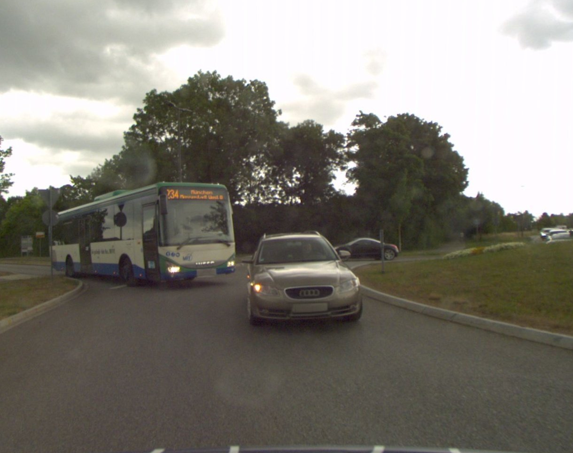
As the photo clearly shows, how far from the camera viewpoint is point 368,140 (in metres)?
37.6

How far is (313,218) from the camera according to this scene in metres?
37.9

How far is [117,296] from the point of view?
37.6 ft

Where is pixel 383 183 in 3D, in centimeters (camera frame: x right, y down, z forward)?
(790, -364, 3736)

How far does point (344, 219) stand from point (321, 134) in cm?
1127

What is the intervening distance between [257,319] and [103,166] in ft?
173

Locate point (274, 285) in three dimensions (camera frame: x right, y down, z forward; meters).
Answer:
(-0.23, 0.93, 6.76)

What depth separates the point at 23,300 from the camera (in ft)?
34.9

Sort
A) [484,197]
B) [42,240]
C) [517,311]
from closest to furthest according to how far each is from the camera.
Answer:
[517,311], [42,240], [484,197]

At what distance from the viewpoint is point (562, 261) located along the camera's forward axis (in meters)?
10.8

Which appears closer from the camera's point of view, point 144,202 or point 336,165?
point 144,202

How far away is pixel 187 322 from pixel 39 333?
2.64 metres

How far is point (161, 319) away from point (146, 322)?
287 millimetres

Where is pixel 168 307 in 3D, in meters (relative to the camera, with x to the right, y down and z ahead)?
(-2.72, 1.82, 9.39)

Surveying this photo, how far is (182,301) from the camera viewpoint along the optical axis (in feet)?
34.1

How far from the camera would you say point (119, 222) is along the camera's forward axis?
16.3m

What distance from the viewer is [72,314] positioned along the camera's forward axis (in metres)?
8.85

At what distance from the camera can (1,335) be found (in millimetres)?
6982

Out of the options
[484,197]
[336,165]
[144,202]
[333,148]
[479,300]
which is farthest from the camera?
[484,197]

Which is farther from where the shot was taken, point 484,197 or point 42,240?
point 484,197

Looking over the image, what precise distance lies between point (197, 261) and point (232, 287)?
1.72 meters

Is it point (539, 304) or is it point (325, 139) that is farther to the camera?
point (325, 139)

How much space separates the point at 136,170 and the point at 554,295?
126ft
